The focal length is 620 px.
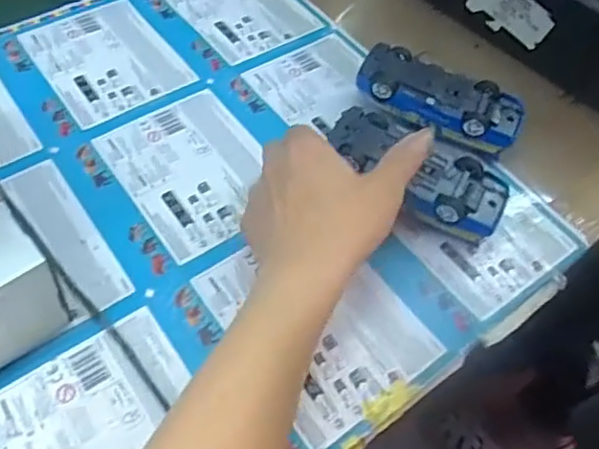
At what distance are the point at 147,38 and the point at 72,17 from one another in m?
0.076

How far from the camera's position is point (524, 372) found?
3.470 feet

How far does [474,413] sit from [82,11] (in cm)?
90.3

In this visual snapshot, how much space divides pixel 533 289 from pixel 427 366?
102mm

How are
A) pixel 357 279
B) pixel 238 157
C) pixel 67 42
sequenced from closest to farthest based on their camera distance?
1. pixel 357 279
2. pixel 238 157
3. pixel 67 42

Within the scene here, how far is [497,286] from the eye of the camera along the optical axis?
1.452ft

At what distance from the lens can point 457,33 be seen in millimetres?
612

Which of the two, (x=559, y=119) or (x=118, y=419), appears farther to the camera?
(x=559, y=119)

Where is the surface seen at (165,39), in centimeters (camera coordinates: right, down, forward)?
(-12.3, -16.9, 54.9)

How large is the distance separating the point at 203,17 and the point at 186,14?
17 millimetres

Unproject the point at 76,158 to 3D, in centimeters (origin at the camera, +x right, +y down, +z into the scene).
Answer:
(-17.1, -5.0, 46.3)

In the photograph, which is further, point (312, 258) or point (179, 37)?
point (179, 37)

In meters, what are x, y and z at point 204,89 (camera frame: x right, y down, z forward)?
(-0.081, -0.115, 0.518)

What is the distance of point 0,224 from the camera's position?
33.2cm

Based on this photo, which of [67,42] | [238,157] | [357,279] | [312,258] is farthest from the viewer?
[67,42]

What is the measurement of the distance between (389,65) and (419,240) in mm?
146

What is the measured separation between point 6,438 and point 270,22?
1.347 ft

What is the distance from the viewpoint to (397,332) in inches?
16.32

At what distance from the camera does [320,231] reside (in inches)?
13.58

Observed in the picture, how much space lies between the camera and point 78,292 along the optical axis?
40.3 centimetres

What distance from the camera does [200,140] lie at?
0.487 meters

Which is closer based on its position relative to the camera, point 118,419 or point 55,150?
point 118,419

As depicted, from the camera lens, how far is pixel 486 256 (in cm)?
45.7
